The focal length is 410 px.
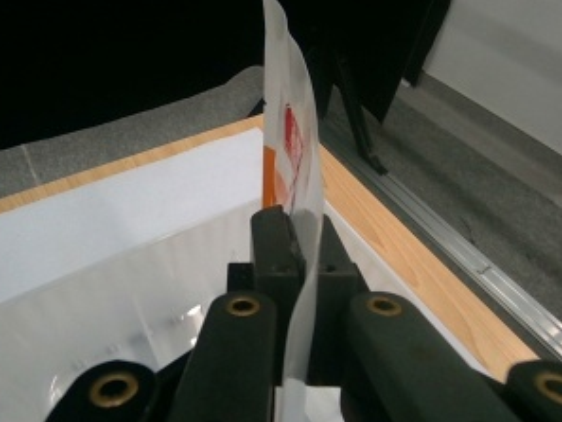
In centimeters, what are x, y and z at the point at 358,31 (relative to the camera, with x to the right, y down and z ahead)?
(23.7, -55.8, 130.0)

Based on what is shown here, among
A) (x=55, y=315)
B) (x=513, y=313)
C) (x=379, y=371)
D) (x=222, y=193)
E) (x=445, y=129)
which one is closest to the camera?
(x=379, y=371)

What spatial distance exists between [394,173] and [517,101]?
536 mm

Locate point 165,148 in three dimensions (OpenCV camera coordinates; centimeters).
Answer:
(-13.5, -7.3, 47.0)

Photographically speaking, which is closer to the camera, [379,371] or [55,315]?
[379,371]

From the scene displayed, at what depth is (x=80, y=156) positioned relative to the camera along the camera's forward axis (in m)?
1.364

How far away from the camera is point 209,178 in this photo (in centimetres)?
43.4

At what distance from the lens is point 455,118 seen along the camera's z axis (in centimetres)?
169.2

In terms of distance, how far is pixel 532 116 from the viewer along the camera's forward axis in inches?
59.83

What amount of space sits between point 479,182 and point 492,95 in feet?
1.259

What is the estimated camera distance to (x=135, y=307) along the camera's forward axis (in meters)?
0.289

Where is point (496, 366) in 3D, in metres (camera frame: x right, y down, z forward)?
(0.173, 0.125, 0.342)

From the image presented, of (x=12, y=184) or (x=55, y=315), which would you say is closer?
(x=55, y=315)

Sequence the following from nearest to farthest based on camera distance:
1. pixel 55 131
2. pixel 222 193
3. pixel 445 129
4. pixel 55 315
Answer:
pixel 55 315, pixel 222 193, pixel 55 131, pixel 445 129

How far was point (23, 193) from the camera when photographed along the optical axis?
40.7cm

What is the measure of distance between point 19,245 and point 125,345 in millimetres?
147

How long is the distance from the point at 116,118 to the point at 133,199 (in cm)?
117.0

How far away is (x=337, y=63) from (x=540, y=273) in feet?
2.927

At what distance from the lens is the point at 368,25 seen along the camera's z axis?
4.141ft

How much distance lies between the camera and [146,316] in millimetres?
303

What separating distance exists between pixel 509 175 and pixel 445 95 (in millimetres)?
444

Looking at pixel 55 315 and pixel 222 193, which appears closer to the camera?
pixel 55 315

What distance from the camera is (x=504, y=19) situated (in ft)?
4.781
